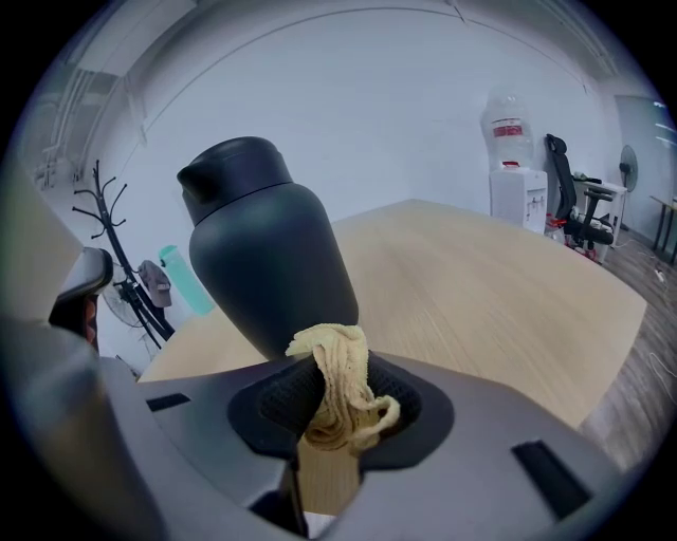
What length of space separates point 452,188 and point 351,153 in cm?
68.6

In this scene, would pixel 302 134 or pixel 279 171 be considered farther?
pixel 302 134

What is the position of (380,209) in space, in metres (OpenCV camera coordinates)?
(0.216, -0.354, 0.875)

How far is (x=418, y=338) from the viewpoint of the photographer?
0.160 meters

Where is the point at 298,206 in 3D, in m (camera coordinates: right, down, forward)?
(-0.032, -0.047, 0.110)

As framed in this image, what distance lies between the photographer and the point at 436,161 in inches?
31.57

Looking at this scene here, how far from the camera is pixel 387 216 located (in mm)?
684

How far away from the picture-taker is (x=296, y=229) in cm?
10.8

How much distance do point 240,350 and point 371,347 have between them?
222 mm

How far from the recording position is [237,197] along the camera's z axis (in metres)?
0.092

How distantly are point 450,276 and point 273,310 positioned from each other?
0.248 meters

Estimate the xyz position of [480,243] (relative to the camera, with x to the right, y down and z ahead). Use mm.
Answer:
(286, -58, 270)

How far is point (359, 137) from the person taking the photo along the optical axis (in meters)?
0.768

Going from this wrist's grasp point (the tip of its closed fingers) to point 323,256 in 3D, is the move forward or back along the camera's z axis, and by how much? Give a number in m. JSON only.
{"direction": "forward", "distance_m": 0.023}

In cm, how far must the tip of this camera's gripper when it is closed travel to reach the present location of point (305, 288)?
4.7

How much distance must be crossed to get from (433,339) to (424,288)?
89mm

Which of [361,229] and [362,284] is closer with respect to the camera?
[362,284]

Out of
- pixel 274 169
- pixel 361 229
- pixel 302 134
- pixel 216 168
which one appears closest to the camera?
pixel 216 168

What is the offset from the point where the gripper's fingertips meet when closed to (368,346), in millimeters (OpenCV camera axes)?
(37, 33, 68)

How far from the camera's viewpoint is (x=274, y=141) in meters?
0.769

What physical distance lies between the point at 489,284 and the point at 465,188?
1.094m

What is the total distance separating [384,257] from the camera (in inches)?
13.85

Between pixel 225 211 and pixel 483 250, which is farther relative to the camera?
pixel 483 250

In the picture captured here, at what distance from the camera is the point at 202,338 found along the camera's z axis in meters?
0.298

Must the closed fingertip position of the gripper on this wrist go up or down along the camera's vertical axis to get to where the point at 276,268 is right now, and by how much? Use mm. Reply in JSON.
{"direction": "up", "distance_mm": 55}

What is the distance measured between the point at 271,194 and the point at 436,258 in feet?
0.949

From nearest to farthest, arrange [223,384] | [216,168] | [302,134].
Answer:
[223,384]
[216,168]
[302,134]
